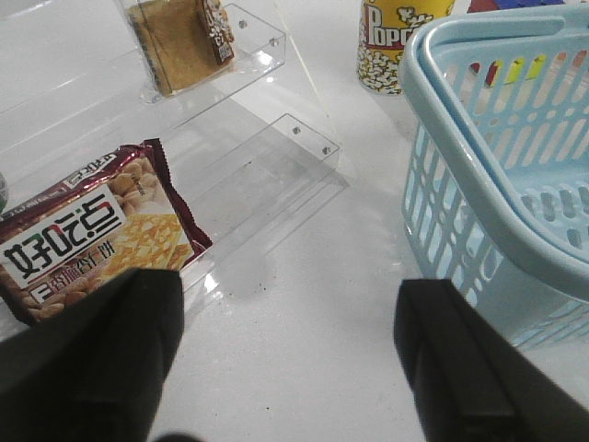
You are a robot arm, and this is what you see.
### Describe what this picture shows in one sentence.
Two dark gripper fingers reach over a white surface with packaged snacks on clear plastic stands, a popcorn container and a light blue plastic basket.

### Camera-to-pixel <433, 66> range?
Around 11.6 inches

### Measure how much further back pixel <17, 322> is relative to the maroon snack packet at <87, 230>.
Around 2.4 inches

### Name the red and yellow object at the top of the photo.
It is a popcorn container.

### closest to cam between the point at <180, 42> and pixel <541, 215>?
The point at <180, 42>

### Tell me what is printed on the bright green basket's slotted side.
The basket is light blue, not bright green, and no printing is visible on its slotted side.

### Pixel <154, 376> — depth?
Around 3.5 inches

